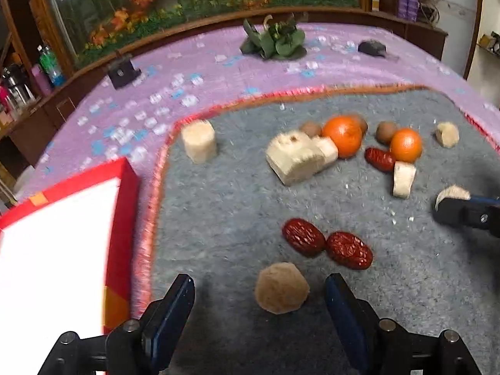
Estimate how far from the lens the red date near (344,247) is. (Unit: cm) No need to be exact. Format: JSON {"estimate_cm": 13}
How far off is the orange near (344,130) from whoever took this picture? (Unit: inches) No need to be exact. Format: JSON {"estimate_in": 7}
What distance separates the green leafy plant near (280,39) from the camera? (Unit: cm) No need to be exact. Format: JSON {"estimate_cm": 34}
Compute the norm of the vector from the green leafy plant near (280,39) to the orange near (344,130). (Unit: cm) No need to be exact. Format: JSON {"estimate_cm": 30}
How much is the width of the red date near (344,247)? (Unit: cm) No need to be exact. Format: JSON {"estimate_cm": 2}
